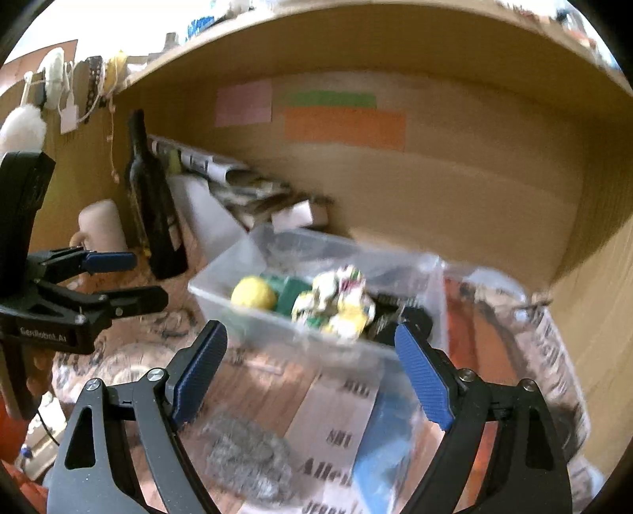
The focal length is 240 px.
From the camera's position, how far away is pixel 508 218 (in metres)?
0.275

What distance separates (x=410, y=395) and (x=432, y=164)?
0.304m

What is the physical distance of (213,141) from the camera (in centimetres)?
46.1

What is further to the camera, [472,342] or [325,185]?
[325,185]

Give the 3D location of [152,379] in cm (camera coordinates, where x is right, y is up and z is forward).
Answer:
(-5.2, -3.8, 6.0)

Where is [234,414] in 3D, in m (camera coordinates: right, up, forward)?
(-0.069, -0.137, 0.181)

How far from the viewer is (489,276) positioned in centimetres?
32.4

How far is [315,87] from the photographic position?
1.057 ft

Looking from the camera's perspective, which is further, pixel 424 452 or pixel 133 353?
pixel 133 353

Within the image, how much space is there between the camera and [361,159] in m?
0.353

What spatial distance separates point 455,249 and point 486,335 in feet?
0.481

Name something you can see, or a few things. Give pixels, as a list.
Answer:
- cream mug (101, 225)

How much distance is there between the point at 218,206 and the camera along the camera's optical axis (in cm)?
35.6

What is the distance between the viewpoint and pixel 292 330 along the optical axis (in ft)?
0.652

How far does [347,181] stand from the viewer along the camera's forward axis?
1.253 ft

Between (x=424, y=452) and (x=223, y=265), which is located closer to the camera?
(x=424, y=452)

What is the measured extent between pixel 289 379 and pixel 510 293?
380 millimetres

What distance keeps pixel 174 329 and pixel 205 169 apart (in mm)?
240
